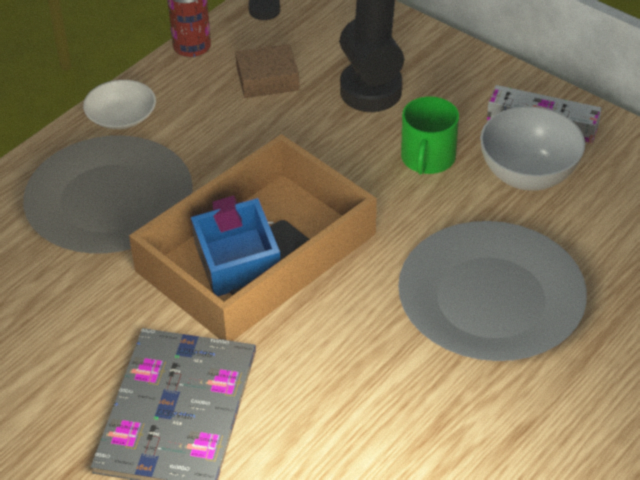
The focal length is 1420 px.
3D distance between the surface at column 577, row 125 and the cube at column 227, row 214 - 0.6 m
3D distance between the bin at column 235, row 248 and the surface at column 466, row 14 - 0.7 m
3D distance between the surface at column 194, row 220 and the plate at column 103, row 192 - 0.2 m
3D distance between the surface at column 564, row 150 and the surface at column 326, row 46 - 0.5 m
